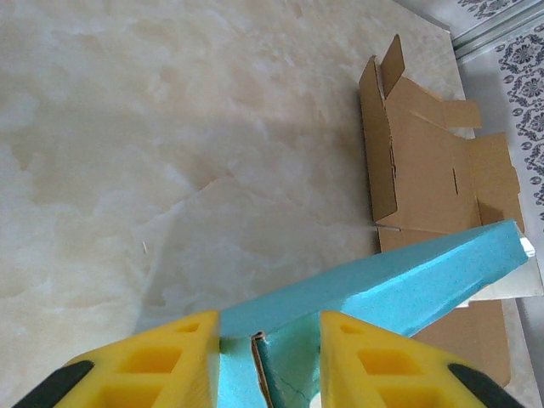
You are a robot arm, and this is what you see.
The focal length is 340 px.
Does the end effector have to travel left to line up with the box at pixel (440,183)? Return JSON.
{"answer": false}
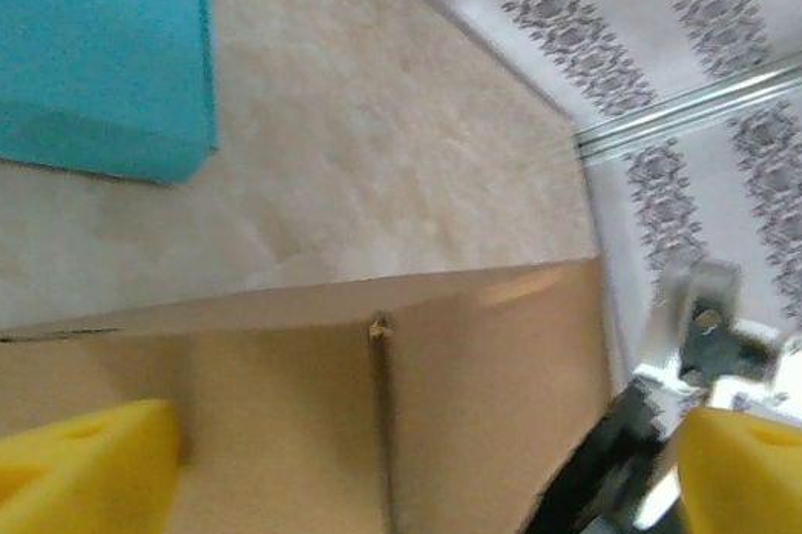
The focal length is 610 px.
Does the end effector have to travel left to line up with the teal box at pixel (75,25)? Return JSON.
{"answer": true}
